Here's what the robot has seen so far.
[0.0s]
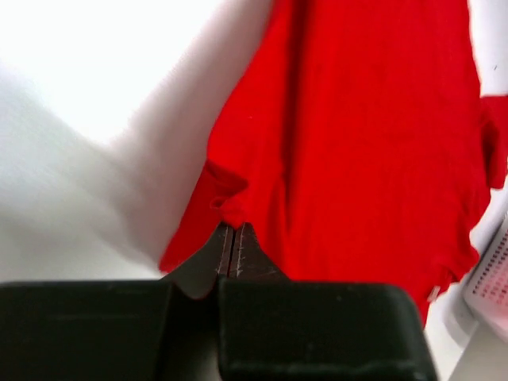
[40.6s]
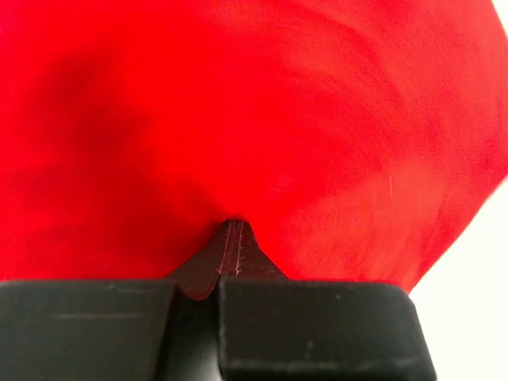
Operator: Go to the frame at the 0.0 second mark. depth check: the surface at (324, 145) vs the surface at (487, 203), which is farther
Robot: the surface at (487, 203)
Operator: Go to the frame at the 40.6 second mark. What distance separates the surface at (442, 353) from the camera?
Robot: ~0.321 meters
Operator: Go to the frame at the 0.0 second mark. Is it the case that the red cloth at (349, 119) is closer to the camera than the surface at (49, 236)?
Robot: no
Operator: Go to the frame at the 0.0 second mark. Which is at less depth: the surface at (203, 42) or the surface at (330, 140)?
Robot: the surface at (203, 42)
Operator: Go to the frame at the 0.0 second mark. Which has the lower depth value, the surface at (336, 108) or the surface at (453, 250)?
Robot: the surface at (336, 108)
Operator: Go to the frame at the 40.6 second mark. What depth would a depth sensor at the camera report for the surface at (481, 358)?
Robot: ~0.368 meters
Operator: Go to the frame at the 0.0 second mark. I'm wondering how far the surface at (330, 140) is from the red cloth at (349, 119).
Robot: ~0.028 meters
